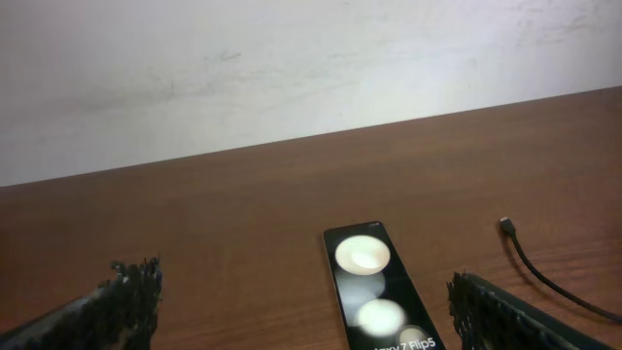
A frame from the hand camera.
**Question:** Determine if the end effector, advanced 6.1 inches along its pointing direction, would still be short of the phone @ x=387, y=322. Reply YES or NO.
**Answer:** NO

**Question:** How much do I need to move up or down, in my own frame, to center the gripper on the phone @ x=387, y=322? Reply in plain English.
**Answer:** 5.9 inches down in the tool frame.

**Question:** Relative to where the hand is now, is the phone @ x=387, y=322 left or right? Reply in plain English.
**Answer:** Right, I think.

